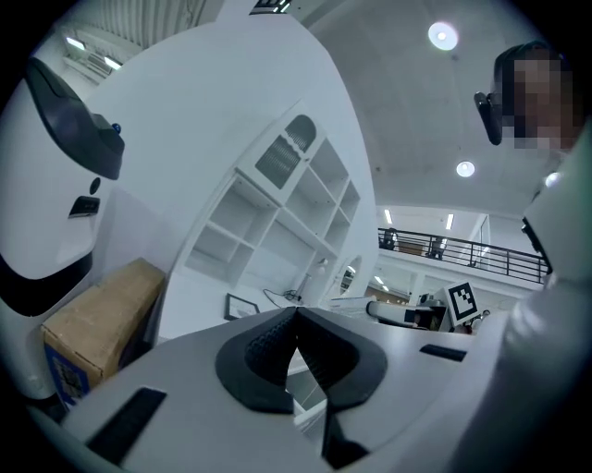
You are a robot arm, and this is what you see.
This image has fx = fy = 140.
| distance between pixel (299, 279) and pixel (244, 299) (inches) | 27.3 |
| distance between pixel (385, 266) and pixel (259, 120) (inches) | 189.2 |
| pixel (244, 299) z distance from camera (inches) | 23.6 |
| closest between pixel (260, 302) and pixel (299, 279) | pixel (260, 302) |
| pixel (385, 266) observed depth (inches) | 156.6 |
